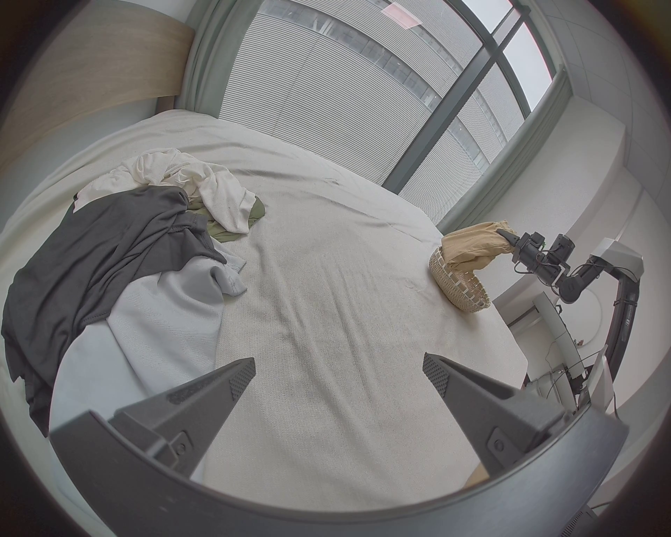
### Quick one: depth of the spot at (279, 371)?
The depth is 18.8 centimetres.

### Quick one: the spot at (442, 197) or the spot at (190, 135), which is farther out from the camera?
The more distant is the spot at (442, 197).

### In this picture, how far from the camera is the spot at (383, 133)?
The spot at (383, 133) sits about 111.3 centimetres away.

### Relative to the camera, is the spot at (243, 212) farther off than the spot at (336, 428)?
yes

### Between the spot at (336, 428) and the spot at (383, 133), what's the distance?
I get 155.5 centimetres.

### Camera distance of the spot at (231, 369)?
Somewhere near 7.2 centimetres.

